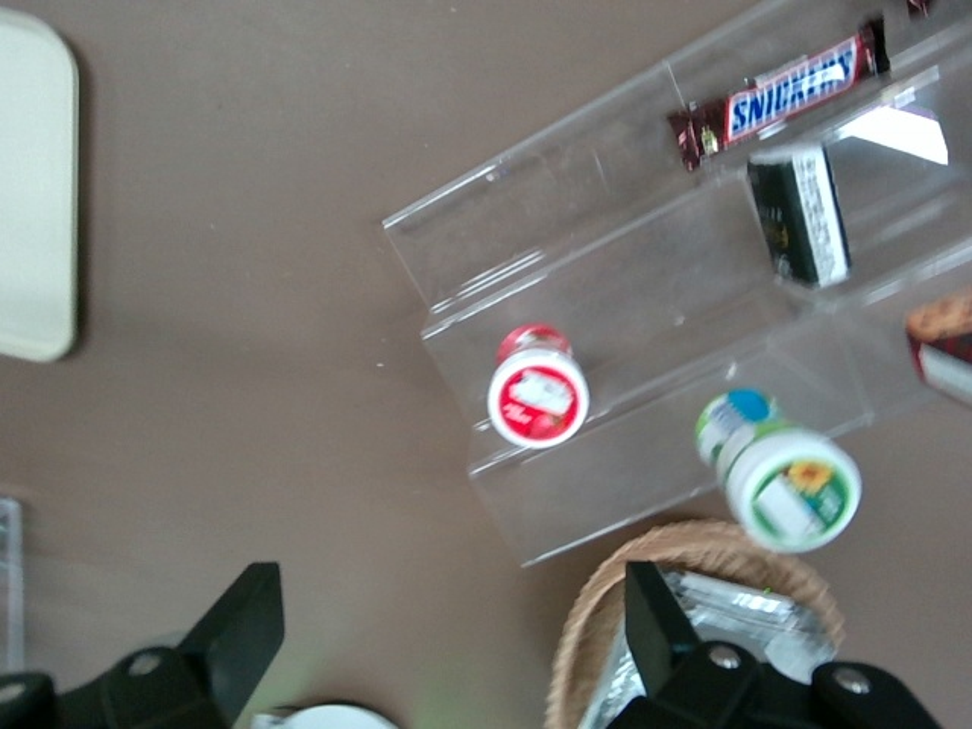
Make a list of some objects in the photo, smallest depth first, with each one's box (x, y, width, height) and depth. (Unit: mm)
white round lid: [726, 431, 135, 122], 267 mm
small black box: [749, 144, 101, 143], 313 mm
white round lid: [488, 348, 101, 100], 323 mm
clear acrylic display stand: [384, 0, 588, 563], 394 mm
Snickers candy bar: [668, 17, 222, 155], 398 mm
white plastic tray: [0, 8, 77, 353], 438 mm
woven wicker basket: [545, 521, 298, 208], 529 mm

